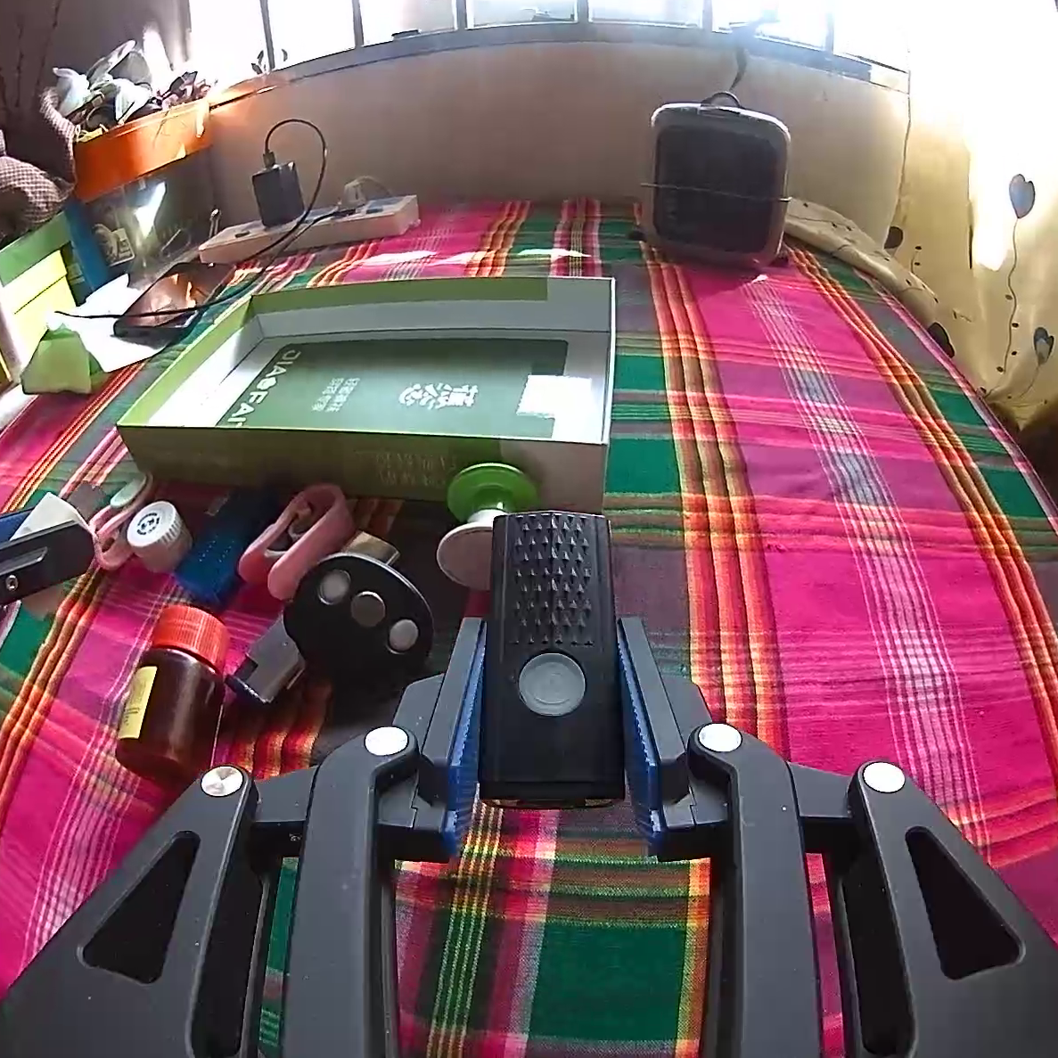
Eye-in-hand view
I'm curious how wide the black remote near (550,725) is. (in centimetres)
2.5 cm
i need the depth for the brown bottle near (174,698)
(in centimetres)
12.6 cm
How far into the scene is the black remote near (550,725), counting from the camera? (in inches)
3.7 in
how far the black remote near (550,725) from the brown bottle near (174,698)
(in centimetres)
11.5 cm
